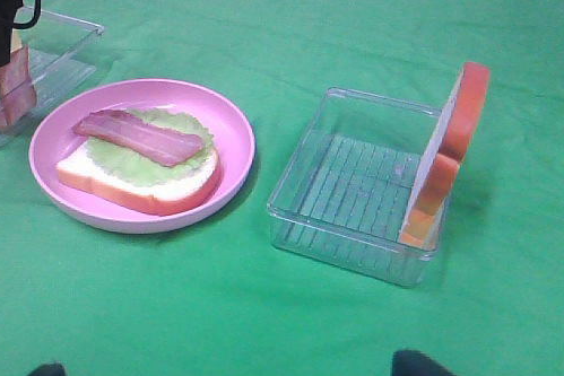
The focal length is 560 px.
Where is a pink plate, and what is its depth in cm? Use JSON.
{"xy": [54, 140], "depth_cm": 54.0}
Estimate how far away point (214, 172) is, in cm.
50.8
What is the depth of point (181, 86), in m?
0.591
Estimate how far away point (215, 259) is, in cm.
46.7
